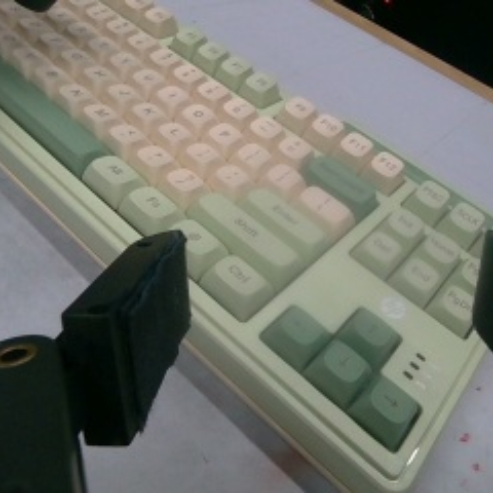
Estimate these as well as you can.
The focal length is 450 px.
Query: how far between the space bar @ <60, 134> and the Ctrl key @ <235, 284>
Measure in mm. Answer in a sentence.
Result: In the real scene, the space bar @ <60, 134> and the Ctrl key @ <235, 284> are separated by 104 mm, point to point.
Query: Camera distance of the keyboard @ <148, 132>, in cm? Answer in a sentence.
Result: Relative to the camera, the keyboard @ <148, 132> sits at a depth of 20.8 cm.
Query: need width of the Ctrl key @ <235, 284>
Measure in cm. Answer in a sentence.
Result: The real-world width of the Ctrl key @ <235, 284> is close to 2.2 cm.
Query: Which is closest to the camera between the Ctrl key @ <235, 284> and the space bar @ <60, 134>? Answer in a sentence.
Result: From the camera's viewpoint, the closer of the Ctrl key @ <235, 284> and the space bar @ <60, 134> is the Ctrl key.
